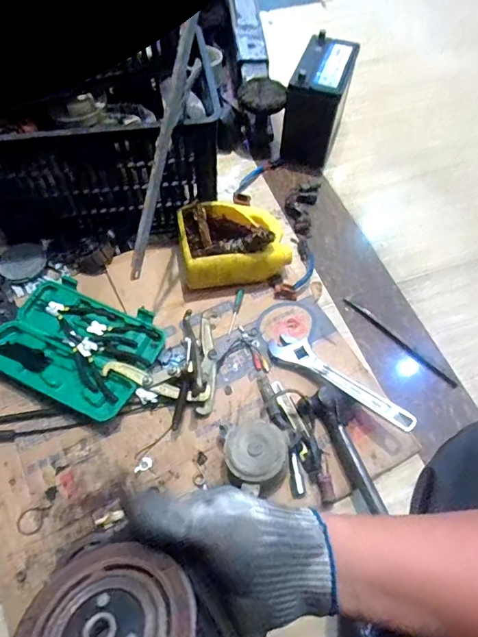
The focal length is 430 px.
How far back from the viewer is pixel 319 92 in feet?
3.150

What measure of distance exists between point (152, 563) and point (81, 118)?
0.836 metres

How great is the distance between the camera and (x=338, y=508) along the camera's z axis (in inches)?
28.27

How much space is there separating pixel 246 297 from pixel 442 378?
41.8 centimetres

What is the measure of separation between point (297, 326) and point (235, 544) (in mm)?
638

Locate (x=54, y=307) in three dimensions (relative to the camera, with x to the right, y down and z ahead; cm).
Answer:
(-36.9, -2.3, 85.8)

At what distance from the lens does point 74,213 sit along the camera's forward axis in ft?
3.022

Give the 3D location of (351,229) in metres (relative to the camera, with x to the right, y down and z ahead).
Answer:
(0.262, -0.206, 0.999)

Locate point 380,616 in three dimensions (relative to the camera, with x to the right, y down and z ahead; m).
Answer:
(0.088, 0.186, 0.268)

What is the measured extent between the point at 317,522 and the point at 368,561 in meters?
0.038

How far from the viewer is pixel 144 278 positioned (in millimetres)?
909

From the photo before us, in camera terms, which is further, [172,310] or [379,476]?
[172,310]

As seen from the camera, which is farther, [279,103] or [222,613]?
[279,103]

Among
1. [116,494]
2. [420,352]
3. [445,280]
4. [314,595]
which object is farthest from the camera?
[445,280]

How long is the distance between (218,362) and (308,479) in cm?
26.2

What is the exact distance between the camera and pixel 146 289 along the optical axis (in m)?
0.903

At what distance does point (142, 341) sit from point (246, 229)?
0.980 feet

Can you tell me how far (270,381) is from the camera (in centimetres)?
80.7

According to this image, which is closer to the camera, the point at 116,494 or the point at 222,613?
the point at 222,613

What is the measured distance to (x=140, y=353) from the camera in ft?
2.698

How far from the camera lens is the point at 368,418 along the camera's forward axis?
30.71 inches

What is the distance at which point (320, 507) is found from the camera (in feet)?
2.313

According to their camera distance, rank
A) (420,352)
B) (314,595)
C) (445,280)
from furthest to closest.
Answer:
(445,280) → (420,352) → (314,595)
